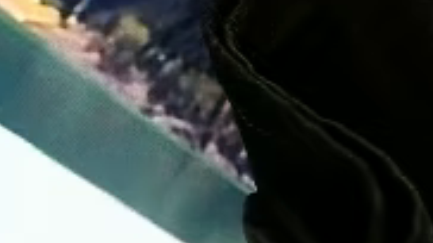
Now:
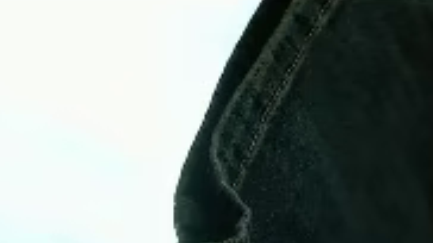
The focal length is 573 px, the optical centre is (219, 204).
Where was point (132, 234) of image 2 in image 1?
out of view
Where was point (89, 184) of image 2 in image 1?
out of view
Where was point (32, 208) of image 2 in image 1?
out of view
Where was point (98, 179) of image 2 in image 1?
out of view
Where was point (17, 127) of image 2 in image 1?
out of view
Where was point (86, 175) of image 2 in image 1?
out of view
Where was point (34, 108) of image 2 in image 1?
out of view
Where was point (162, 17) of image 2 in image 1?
out of view
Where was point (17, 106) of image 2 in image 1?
out of view
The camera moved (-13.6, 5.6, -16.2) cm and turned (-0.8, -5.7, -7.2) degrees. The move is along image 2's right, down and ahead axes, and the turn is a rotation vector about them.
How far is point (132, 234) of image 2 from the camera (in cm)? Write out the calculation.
In image 1: out of view, so can't triangulate
Depth ~ 29.6 cm
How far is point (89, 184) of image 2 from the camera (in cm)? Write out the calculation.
In image 1: out of view, so can't triangulate
Depth ~ 29.0 cm
